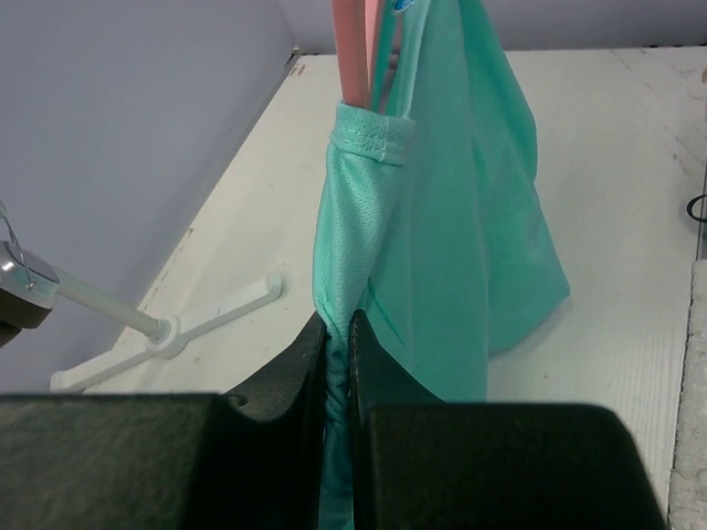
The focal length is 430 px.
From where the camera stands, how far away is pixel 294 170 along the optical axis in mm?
722

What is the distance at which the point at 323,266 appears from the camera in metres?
0.135

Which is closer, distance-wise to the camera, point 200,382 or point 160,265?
point 200,382

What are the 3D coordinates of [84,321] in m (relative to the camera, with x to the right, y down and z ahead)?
(-0.417, 0.081, 0.644)

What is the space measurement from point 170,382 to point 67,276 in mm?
199

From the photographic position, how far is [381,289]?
0.154 metres

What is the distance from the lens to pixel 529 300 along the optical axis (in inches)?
17.10

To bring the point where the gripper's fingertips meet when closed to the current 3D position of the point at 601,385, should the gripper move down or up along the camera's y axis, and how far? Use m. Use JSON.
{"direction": "down", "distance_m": 0.092}

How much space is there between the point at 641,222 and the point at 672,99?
20.3 centimetres

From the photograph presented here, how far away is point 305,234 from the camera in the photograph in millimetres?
642

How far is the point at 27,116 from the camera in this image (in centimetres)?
53.3

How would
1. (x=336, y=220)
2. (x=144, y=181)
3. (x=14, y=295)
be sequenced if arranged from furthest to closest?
(x=144, y=181) > (x=14, y=295) > (x=336, y=220)

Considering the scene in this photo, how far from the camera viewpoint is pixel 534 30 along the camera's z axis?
0.702m

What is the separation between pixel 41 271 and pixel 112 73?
37.4 centimetres

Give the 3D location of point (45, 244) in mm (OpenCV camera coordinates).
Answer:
(-428, -32, 579)

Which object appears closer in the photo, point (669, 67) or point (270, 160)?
point (669, 67)

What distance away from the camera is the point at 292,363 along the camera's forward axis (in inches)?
3.82

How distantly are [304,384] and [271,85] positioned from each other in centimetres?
91.5

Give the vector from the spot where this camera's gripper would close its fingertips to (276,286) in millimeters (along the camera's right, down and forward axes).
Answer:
(-106, 0, 439)

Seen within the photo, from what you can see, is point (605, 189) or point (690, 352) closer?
point (690, 352)

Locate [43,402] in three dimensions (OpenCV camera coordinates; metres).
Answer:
(-0.025, 0.011, 0.034)

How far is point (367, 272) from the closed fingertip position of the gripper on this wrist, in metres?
0.027

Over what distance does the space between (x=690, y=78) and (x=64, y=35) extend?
827 millimetres

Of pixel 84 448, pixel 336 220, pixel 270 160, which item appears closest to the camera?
pixel 84 448

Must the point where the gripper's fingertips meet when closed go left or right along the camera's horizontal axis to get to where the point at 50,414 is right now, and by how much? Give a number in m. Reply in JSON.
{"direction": "left", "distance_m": 0.016}

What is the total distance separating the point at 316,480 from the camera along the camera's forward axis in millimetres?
111

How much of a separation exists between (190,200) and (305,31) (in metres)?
0.444
